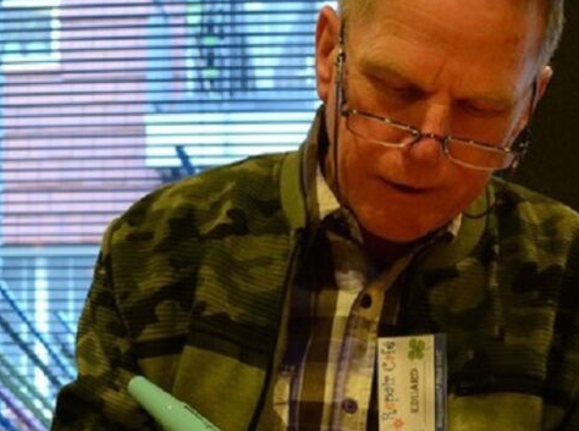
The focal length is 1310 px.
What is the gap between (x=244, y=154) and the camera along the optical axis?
302 cm

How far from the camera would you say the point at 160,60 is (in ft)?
10.1

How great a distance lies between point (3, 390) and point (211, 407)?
5.39ft

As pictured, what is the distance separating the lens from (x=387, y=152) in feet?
4.64

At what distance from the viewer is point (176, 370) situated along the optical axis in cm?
151

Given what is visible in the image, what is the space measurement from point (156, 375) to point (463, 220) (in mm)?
414

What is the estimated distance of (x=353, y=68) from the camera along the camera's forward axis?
56.6 inches

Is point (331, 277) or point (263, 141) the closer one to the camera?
point (331, 277)

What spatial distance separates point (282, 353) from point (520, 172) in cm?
125

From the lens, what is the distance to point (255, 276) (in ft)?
5.01

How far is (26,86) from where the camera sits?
3100 mm

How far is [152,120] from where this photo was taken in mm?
3055

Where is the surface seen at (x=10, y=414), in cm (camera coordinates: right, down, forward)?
(-63, 45, 299)

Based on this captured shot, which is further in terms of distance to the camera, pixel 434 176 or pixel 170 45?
pixel 170 45

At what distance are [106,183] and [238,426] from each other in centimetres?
165

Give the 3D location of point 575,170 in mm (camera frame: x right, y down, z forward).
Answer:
(575, -91, 2632)

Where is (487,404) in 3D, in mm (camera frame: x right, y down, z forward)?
(225, 215, 1478)

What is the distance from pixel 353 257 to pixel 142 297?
0.83 feet

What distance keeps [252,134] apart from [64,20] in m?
0.53

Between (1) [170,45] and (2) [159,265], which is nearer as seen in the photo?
(2) [159,265]

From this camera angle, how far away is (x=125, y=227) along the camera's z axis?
5.29ft
